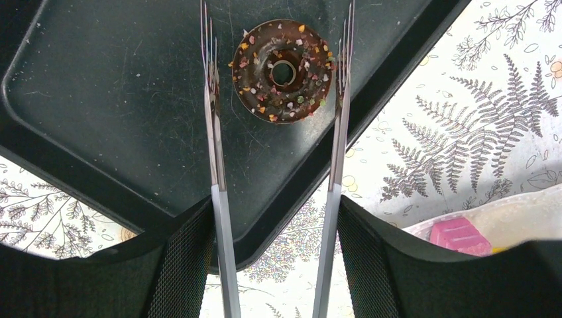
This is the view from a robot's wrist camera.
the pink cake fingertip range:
15.5 centimetres.
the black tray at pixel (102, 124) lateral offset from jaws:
13.5 centimetres to the left.
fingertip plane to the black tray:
7.8 centimetres.
